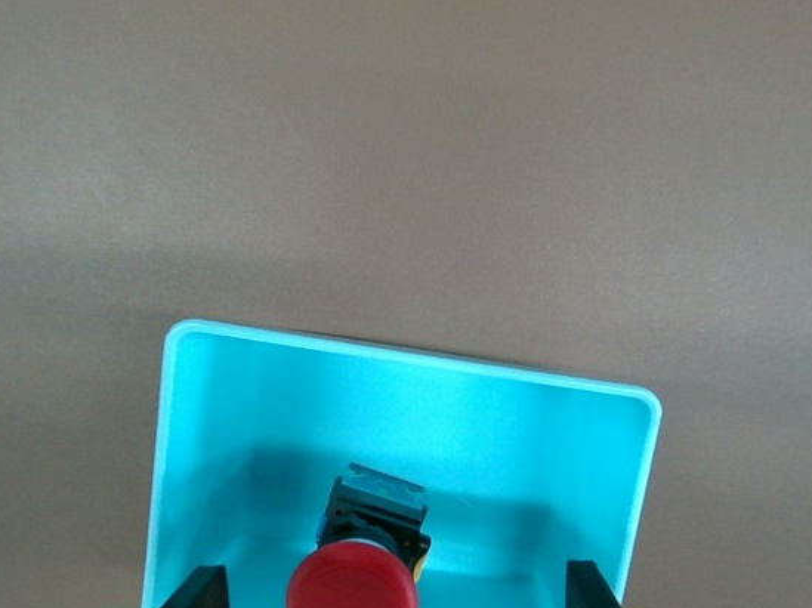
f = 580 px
What does the arm have to do, in the gripper's frame, to bring its fingertips to the red button located at <354, 602>? -> 0.5in left, 0.3in down, 0.0in forward
